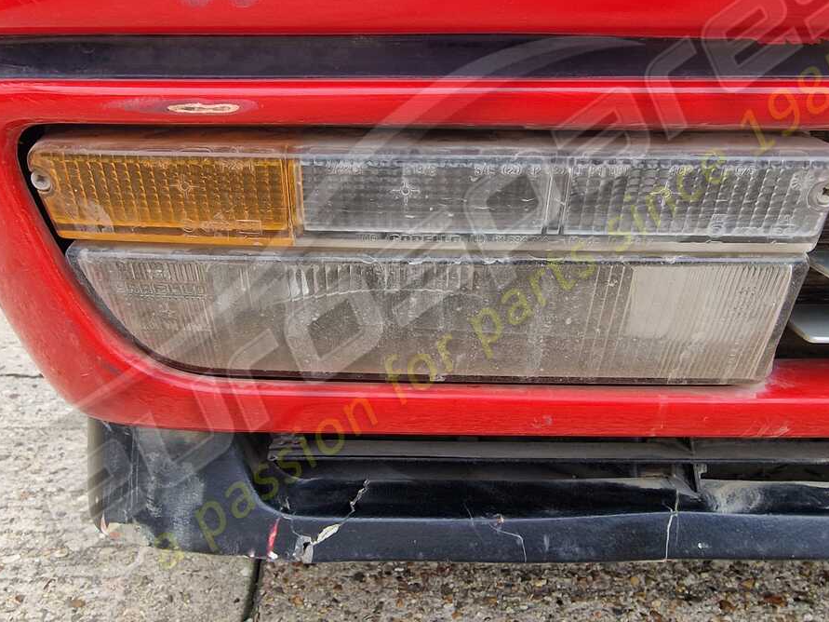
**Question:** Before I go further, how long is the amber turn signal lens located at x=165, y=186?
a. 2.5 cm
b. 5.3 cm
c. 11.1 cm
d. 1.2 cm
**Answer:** c

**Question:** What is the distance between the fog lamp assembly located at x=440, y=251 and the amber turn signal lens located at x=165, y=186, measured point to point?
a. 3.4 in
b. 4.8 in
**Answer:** b

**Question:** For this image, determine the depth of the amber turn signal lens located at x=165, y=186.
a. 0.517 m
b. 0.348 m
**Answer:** b

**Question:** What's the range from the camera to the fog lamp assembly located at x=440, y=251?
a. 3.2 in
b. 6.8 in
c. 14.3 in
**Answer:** c

